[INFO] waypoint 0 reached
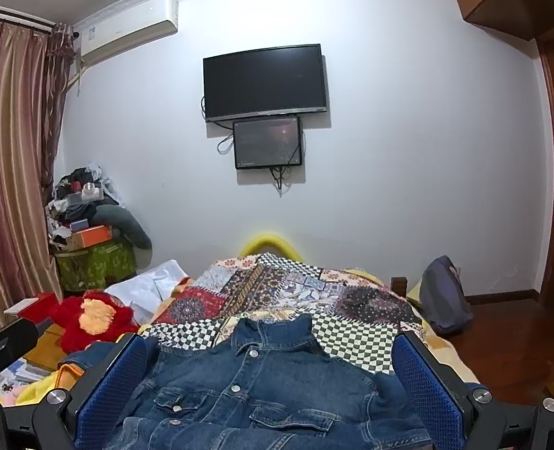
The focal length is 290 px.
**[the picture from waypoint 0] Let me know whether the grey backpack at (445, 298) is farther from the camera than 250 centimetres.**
no

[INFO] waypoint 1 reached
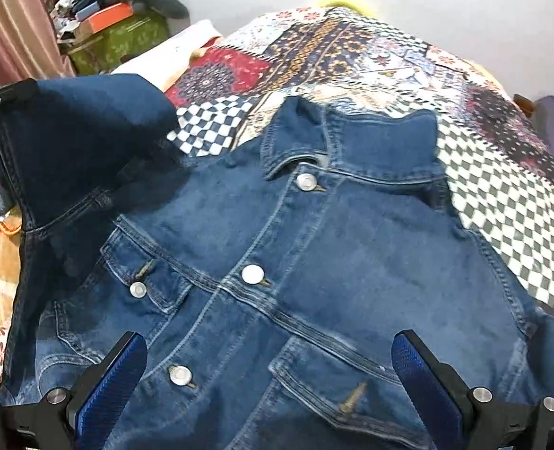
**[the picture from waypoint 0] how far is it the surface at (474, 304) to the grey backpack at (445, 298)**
51 centimetres or so.

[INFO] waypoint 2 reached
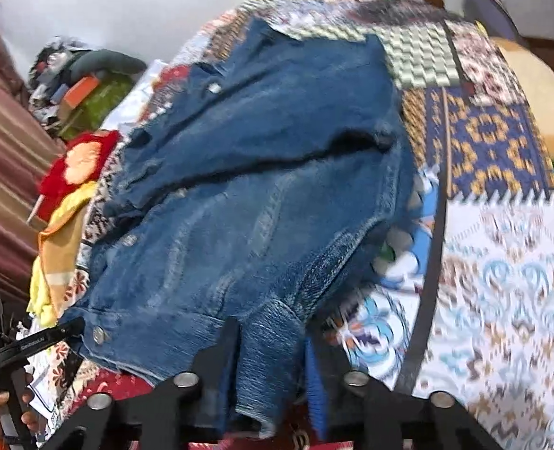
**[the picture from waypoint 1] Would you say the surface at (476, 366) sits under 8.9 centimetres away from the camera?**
no

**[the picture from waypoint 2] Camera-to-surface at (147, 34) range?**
The depth is 136 centimetres.

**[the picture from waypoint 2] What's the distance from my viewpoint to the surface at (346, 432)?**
That's 6 centimetres.

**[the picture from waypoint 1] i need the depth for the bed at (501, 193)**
About 27 centimetres.

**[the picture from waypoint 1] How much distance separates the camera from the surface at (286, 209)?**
27 centimetres.

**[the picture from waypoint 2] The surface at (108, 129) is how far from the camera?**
Around 79 centimetres.

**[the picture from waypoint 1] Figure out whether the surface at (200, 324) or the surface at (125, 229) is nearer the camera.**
It looks like the surface at (200, 324) is nearer.

